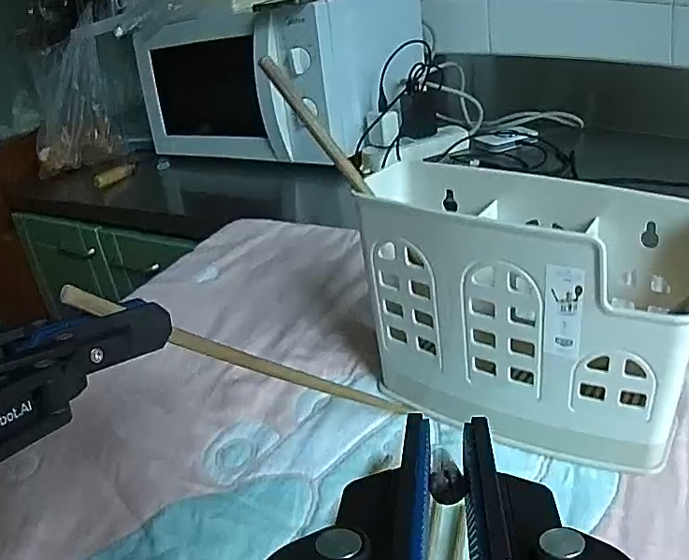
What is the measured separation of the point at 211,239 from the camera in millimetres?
645

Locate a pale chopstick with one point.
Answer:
(273,369)

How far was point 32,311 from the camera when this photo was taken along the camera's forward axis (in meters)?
1.25

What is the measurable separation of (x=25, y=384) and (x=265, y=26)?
721mm

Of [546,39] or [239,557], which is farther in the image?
[546,39]

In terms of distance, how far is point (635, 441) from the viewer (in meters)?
0.27

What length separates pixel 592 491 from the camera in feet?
0.91

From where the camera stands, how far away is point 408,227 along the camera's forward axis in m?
0.30

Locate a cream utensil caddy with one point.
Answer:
(513, 308)

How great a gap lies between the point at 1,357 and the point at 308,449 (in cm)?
20.1

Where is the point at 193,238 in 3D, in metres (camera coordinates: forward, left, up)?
(0.807, 0.219, 0.059)

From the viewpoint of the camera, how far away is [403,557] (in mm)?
75

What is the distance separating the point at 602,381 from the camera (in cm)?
26.7

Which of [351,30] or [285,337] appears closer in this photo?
[285,337]

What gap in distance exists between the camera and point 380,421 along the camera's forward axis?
0.36 m

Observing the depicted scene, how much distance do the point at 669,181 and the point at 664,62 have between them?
29.0 cm

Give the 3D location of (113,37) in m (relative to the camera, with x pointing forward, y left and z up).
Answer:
(1.080, 0.507, 0.505)

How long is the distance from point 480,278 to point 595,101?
2.473ft

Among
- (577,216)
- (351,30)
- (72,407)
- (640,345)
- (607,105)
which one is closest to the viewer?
(640,345)
